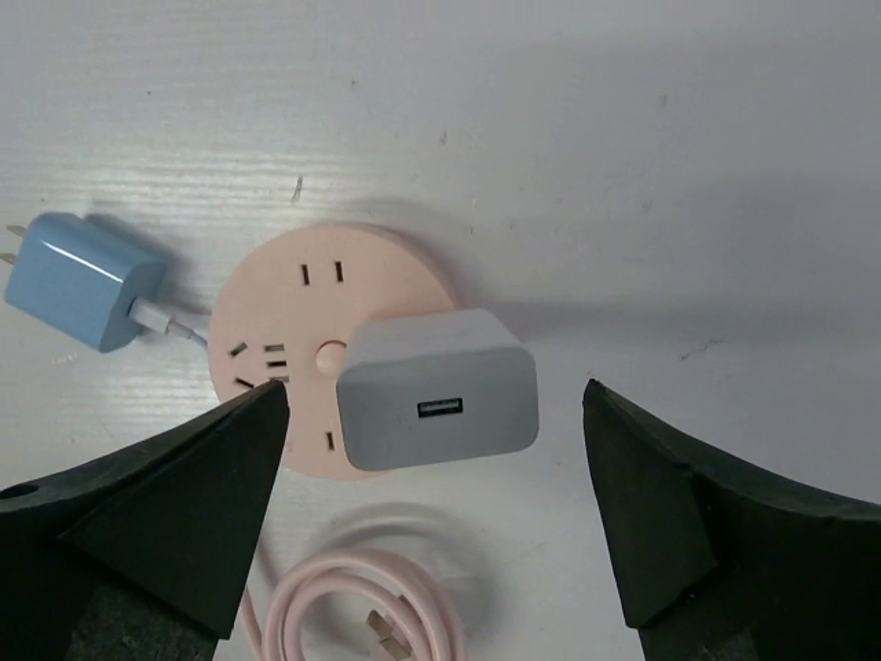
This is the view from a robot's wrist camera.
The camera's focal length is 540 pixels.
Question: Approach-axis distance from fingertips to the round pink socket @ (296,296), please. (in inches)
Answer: I'd say 2.3 in.

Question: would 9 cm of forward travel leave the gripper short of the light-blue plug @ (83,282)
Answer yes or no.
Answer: No.

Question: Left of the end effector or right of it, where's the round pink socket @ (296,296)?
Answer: Easy: left.

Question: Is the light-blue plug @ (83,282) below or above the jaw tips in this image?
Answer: In the image, the light-blue plug @ (83,282) is above the jaw tips.

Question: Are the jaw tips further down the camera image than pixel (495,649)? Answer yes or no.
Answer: No.

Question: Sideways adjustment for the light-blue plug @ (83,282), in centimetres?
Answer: About 13.6 cm left, I think.

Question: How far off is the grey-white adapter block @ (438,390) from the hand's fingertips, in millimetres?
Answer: Roughly 5 mm.

